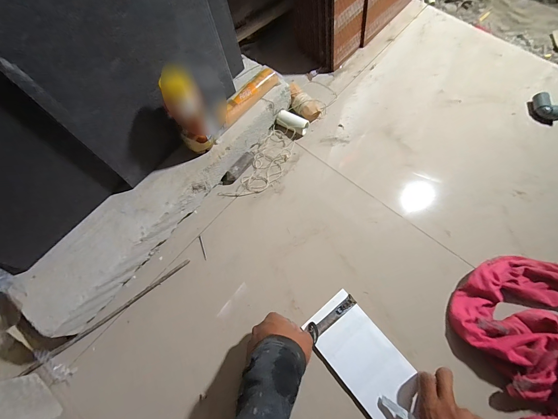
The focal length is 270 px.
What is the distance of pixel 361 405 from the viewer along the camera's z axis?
1.346 ft

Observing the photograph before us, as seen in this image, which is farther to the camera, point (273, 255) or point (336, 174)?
point (336, 174)

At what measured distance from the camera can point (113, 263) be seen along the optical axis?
0.425 m

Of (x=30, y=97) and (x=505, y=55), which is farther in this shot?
(x=505, y=55)

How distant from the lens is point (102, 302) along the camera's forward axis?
44.6cm

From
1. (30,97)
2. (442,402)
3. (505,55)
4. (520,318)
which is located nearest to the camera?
(30,97)

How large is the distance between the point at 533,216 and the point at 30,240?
2.837 feet

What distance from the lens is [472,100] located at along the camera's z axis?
61.0cm

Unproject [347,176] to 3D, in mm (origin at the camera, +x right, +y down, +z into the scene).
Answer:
(142, -68, 561)

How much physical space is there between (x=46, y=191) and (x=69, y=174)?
0.037 metres

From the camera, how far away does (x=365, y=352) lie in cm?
43.6

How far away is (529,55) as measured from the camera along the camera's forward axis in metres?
0.663

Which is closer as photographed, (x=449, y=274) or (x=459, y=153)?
(x=449, y=274)

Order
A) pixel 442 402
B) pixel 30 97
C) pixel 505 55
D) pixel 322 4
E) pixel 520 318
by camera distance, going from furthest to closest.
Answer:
pixel 505 55
pixel 322 4
pixel 520 318
pixel 442 402
pixel 30 97

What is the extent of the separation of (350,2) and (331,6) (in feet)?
0.187

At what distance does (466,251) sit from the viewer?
1.649ft

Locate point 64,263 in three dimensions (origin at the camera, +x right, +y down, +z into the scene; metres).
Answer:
(-0.331, 0.084, 0.419)

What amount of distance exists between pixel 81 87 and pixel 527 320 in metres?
0.727

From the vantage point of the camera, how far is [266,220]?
20.66 inches

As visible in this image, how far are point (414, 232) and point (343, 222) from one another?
0.138 metres

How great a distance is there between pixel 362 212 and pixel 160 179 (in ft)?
1.245

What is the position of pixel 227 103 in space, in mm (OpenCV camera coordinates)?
(-94, -194, 497)

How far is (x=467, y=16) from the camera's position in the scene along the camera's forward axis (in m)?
0.786
